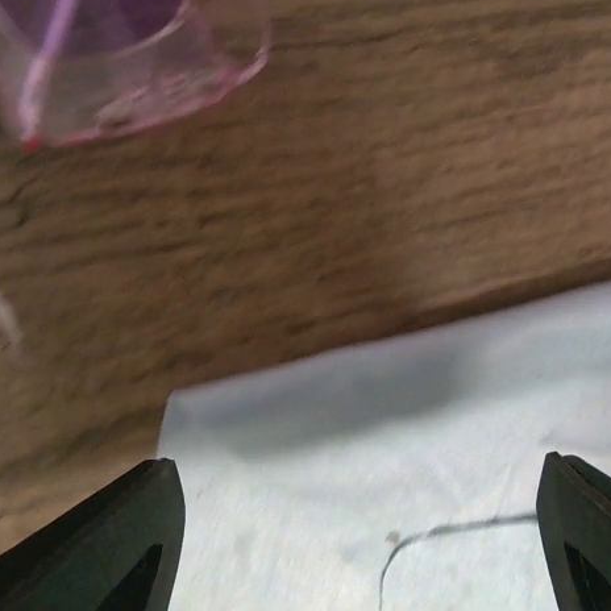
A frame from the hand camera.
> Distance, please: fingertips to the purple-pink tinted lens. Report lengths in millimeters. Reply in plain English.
My estimate: 97 mm.
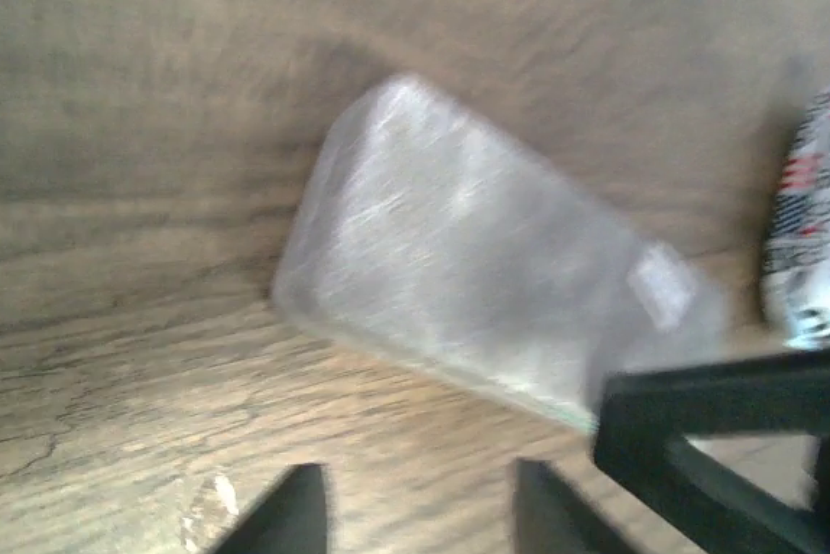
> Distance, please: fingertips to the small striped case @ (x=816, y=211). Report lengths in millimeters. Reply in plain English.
My estimate: 283 mm.
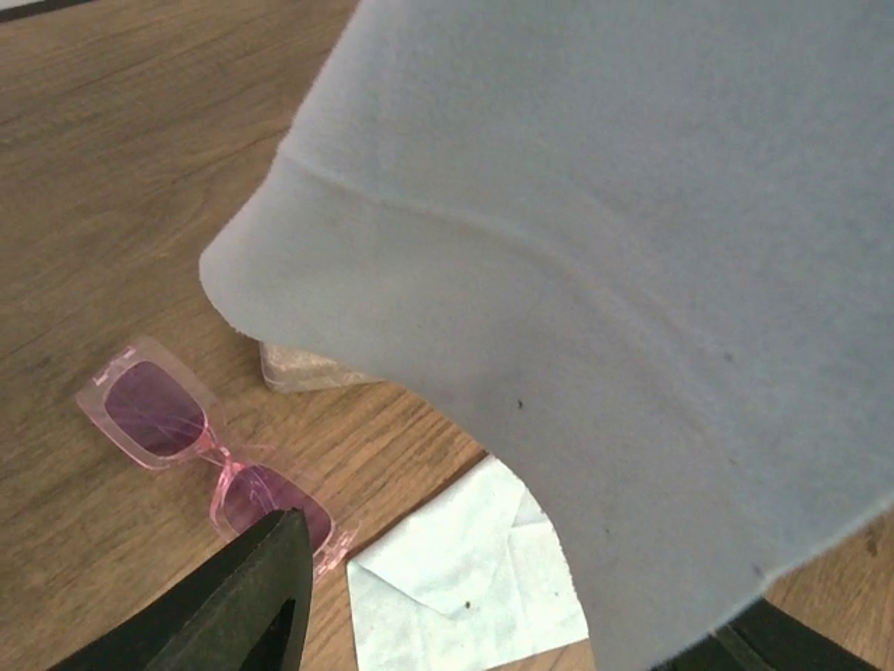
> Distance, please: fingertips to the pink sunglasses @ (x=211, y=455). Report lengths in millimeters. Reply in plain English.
My estimate: 204 mm.
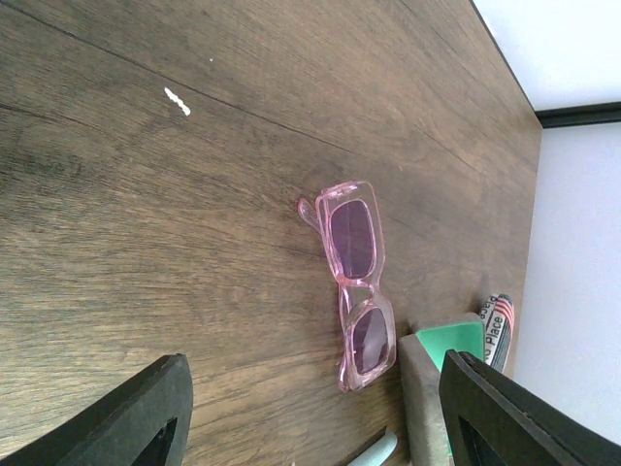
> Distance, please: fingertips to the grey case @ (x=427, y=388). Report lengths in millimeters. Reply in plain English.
My estimate: 215 mm.
